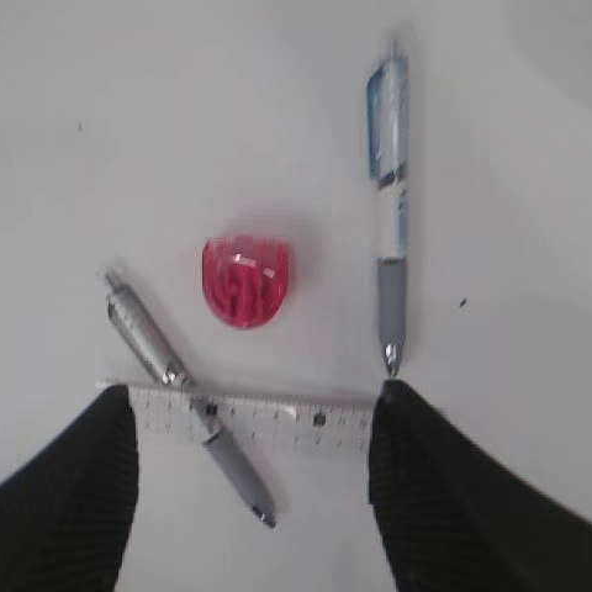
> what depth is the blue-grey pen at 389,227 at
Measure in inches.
Maybe 9.9 in.
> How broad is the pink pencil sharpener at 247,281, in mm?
Approximately 37 mm.
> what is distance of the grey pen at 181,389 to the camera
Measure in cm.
Around 28.4 cm.
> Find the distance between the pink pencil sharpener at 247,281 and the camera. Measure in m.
It's about 0.259 m away.
